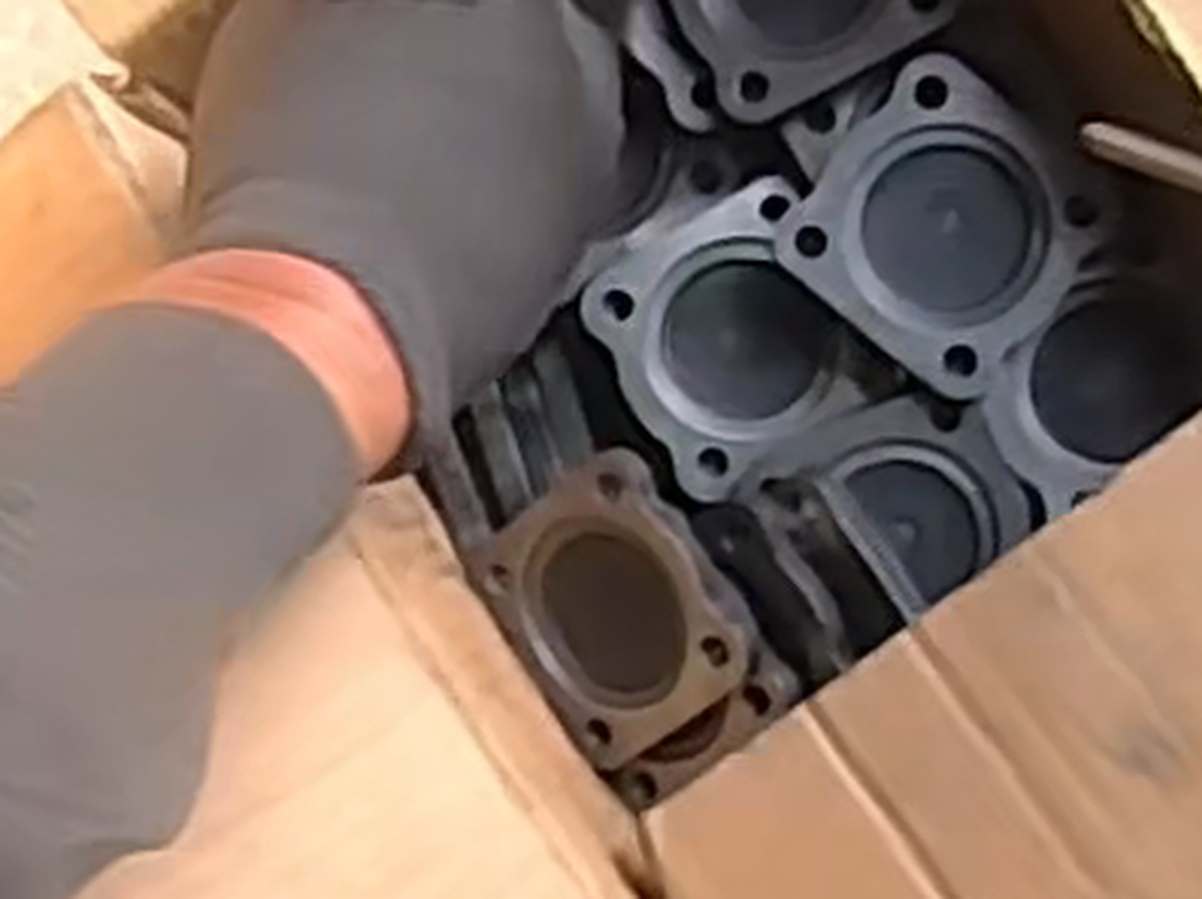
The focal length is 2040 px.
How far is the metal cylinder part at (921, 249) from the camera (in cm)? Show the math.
Edge pixels: (836, 131), (1045, 319)
Real size ≈ 7.2 cm
Size in the image = sqrt((1045 - 836)^2 + (319 - 131)^2) = 281 px
Distance from the camera = focal length * real size / size in the image = 2040 * 7.2 / 281 = 52.3 cm
